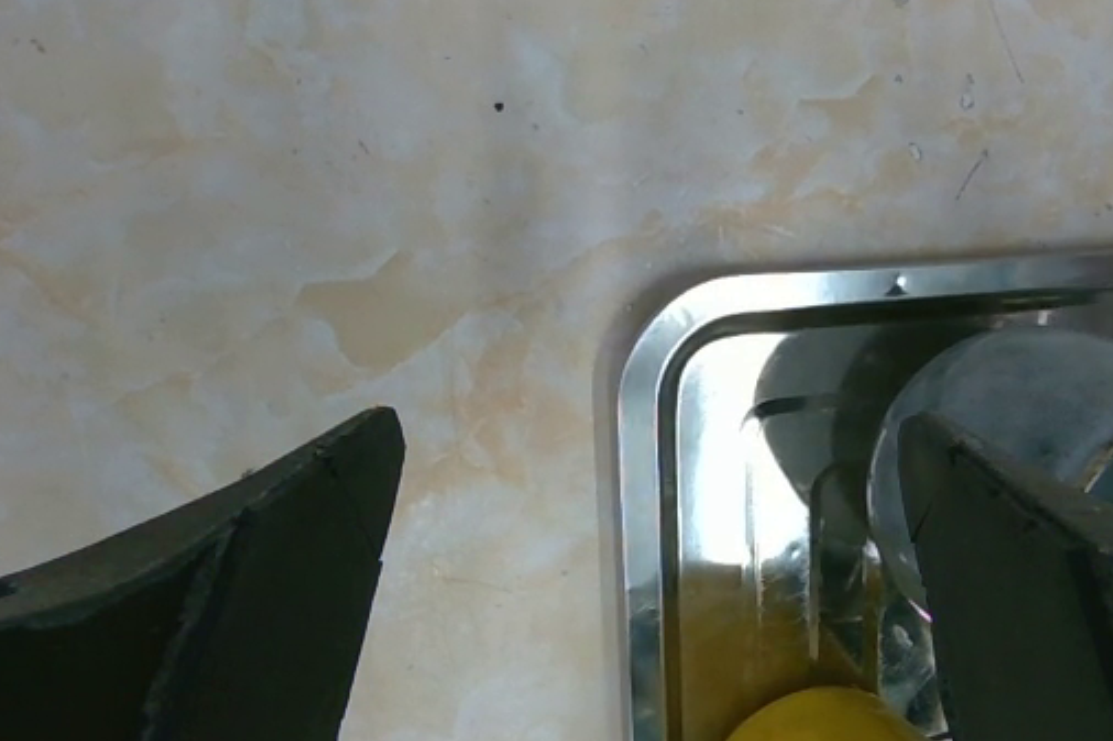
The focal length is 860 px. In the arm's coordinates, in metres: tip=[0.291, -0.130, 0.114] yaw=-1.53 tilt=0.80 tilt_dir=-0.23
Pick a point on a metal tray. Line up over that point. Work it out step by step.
Metal tray: pixel (757, 388)
Going straight down, the gripper lands at: (563, 358)
Offset right in the picture ~ 0.060 m
Offset up in the picture ~ -0.012 m
Picture right, in the arm's axes = (cos(yaw), sin(yaw)) = (cos(-1.53), sin(-1.53)) = (0.041, -0.999)
Picture up, in the arm's axes = (-sin(yaw), cos(yaw)) = (0.999, 0.041)
Move = offset right * picture right + offset up * picture up = 0.060 * (0.041, -0.999) + (-0.012) * (0.999, 0.041) = (-0.010, -0.060) m
Target = tip + move = (0.291, -0.130) + (-0.010, -0.060) = (0.281, -0.190) m
Distance to move = sqrt((-0.010)**2 + (-0.060)**2) = 0.061 m
Lined up before moving (within 0.02 m)? 0.061 >= 0.02, so no
